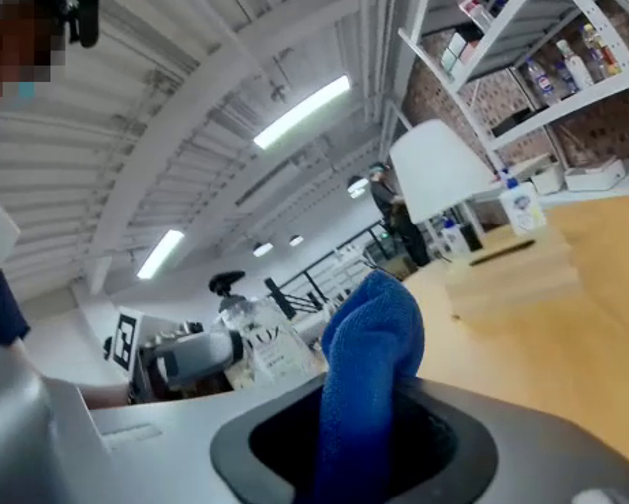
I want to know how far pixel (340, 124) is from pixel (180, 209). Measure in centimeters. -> 306cm.
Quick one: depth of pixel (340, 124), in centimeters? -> 344cm.
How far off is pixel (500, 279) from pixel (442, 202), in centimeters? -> 17cm.
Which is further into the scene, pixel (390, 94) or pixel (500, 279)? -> Pixel (390, 94).
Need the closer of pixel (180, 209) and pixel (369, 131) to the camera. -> Pixel (180, 209).
